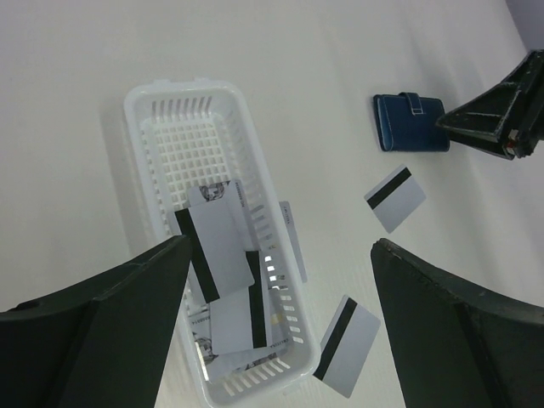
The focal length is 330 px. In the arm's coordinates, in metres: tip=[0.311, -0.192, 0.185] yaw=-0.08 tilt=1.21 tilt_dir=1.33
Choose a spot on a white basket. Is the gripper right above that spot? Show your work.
White basket: at (193, 135)
Spot straight below the gripper: (208, 278)
Gap right in the image ≈ -0.024 m
Gap up in the image ≈ 0.135 m
Image right, in the arm's axes = (cos(yaw), sin(yaw)) = (cos(-0.08), sin(-0.08)) = (0.997, -0.080)
Image up, in the arm's axes = (-sin(yaw), cos(yaw)) = (0.080, 0.997)
Move = gap right * image right + gap up * image up = -0.024 * (0.997, -0.080) + 0.135 * (0.080, 0.997) = (-0.013, 0.137) m
Goal = tip + move = (0.311, -0.192) + (-0.013, 0.137) = (0.298, -0.055) m
Distance to move = sqrt((-0.013)^2 + 0.137^2) = 0.138 m
Lined up (within 0.02 m)? 0.138 >= 0.02, so no
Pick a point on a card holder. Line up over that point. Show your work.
Card holder: at (406, 116)
Spot straight below the gripper: (208, 278)
Gap right in the image ≈ 0.232 m
Gap up in the image ≈ 0.205 m
Image right, in the arm's axes = (cos(yaw), sin(yaw)) = (cos(-0.08), sin(-0.08)) = (0.997, -0.080)
Image up, in the arm's axes = (-sin(yaw), cos(yaw)) = (0.080, 0.997)
Move = gap right * image right + gap up * image up = 0.232 * (0.997, -0.080) + 0.205 * (0.080, 0.997) = (0.248, 0.186) m
Goal = tip + move = (0.311, -0.192) + (0.248, 0.186) = (0.559, -0.006) m
Distance to move = sqrt(0.248^2 + 0.186^2) = 0.310 m
Lined up already (within 0.02 m)? 0.310 >= 0.02, so no
